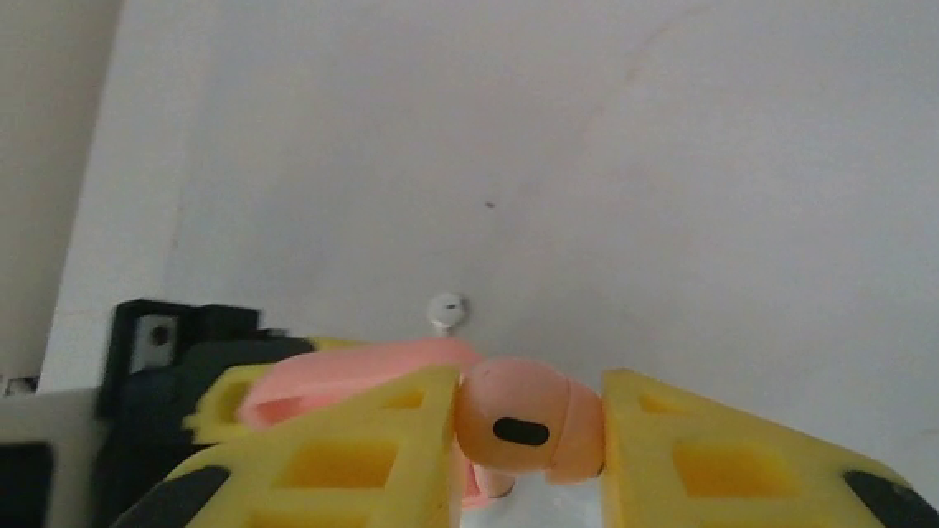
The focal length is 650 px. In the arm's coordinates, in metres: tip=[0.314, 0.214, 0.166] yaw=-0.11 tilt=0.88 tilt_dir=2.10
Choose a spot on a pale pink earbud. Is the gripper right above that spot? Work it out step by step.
Pale pink earbud: pixel (525, 416)
Spot straight below the gripper: (534, 400)
Offset right in the picture ≈ 0.006 m
Offset up in the picture ≈ 0.000 m
Picture right, in the arm's axes = (cos(yaw), sin(yaw)) = (cos(-0.11), sin(-0.11)) = (0.994, -0.110)
Picture up, in the arm's axes = (-sin(yaw), cos(yaw)) = (0.110, 0.994)
Move = offset right * picture right + offset up * picture up = 0.006 * (0.994, -0.110) + 0.000 * (0.110, 0.994) = (0.006, -0.001) m
Target = tip + move = (0.314, 0.214) + (0.006, -0.001) = (0.320, 0.213) m
Distance to move = sqrt(0.006^2 + (-0.001)^2) = 0.006 m
Lined up (within 0.02 m)? 0.006 < 0.02, so yes
